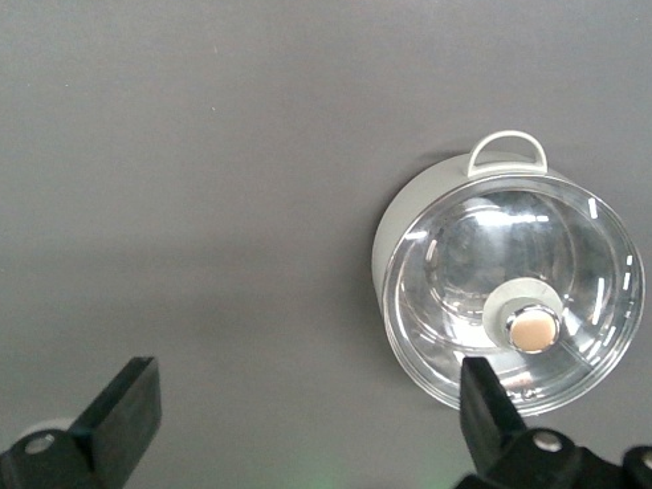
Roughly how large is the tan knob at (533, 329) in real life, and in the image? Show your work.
Physical span: about 4.3 cm
Opposite edges: (511, 343), (556, 316)
Apparent span = sqrt((556 - 511)^2 + (343 - 316)^2) = 52 px
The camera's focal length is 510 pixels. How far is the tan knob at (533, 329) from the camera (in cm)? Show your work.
Depth = focal length * physical span / apparent span = 510 * 4.3 / 52 = 42.2 cm
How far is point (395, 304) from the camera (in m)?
0.48
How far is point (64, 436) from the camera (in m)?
0.11
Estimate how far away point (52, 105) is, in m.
0.57
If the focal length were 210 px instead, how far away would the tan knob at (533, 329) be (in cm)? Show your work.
Depth = focal length * physical span / apparent span = 210 * 4.3 / 52 = 17.4 cm
